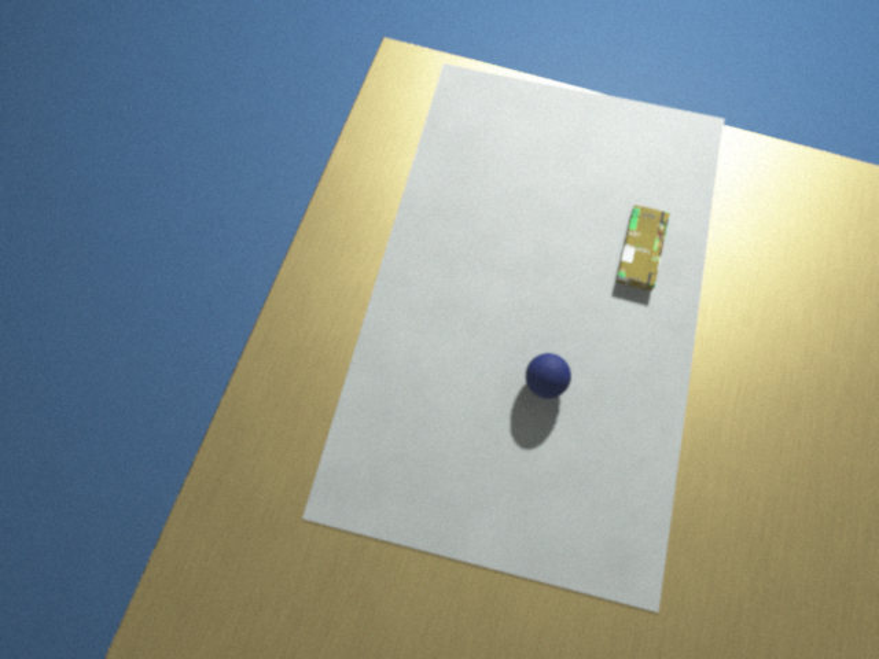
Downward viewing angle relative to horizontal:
70 deg
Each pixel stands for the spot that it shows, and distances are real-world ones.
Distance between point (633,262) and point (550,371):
14.6 cm
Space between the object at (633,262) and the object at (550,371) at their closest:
10.1 cm
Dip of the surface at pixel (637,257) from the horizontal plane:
0 deg
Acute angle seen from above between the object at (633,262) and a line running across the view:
74 deg
